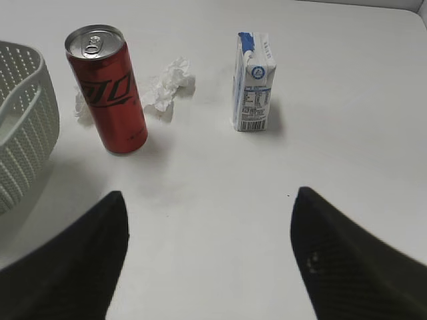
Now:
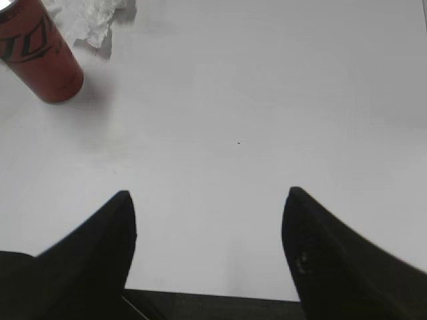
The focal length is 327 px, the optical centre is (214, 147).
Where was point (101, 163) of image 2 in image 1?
[155, 207]
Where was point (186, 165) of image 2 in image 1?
[236, 213]
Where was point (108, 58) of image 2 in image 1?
[169, 122]
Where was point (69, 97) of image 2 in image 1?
[134, 149]
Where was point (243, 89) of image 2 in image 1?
[290, 149]
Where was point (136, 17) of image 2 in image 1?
[195, 93]
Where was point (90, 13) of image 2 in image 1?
[159, 86]
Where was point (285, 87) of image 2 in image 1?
[331, 149]
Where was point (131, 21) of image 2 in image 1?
[191, 96]
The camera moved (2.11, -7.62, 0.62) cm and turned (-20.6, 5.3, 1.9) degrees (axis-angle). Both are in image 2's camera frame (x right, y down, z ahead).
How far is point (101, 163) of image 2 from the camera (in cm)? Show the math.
Match in image 1: (155, 207)
Lens distortion: small
With the camera's turn undone = (155, 207) rotated by (20.6, -5.3, -1.9) degrees = (123, 91)
Shift in y = 91 - 163 = -72 px
Pixels from centre = 91 - 147 = -56 px
Depth = (focal length * move down - pixels from centre * move ahead) / shift = (327 * (-7.62) - (-56) * 0.62) / (-72) = (-2491.74 - (-34.72)) / (-72) = -2457.02 / (-72) = 34.1 cm
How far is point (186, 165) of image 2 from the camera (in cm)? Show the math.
Match in image 1: (236, 213)
Lens distortion: small
With the camera's turn undone = (236, 213) rotated by (20.6, -5.3, -1.9) degrees = (206, 94)
Shift in y = 94 - 165 = -71 px
Pixels from centre = 94 - 147 = -53 px
Depth = (focal length * move down - pixels from centre * move ahead) / shift = (327 * (-7.62) - (-53) * 0.62) / (-71) = (-2491.74 - (-32.86)) / (-71) = -2458.88 / (-71) = 34.6 cm
